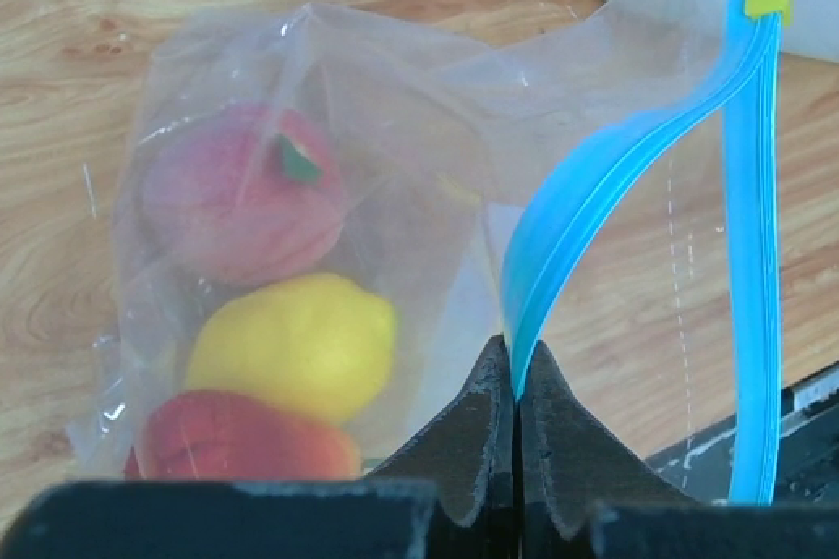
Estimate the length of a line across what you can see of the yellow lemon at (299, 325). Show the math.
True span ≈ 5.8 cm
Opposite edges: (280, 408), (312, 273)
Span in the image = √((312 - 280)² + (408 - 273)²) = 139 px
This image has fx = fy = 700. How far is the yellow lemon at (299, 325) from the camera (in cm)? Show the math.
Depth = focal length · true span / span in the image = 700 · 5.8 / 139 = 29.2 cm
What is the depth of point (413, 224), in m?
0.34
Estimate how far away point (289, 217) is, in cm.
30.4
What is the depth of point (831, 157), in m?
0.46
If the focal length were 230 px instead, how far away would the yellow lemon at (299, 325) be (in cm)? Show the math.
Depth = focal length · true span / span in the image = 230 · 5.8 / 139 = 9.6 cm
